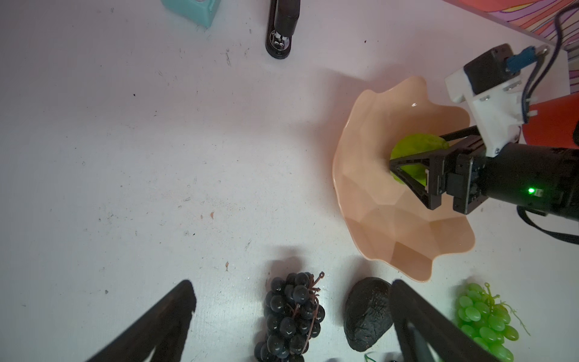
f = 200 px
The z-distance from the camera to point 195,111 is 26 cm.
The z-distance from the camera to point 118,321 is 23 cm.
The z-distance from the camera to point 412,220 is 32 cm.
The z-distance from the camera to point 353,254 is 31 cm.
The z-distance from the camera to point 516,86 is 19 cm.
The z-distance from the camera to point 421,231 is 31 cm.
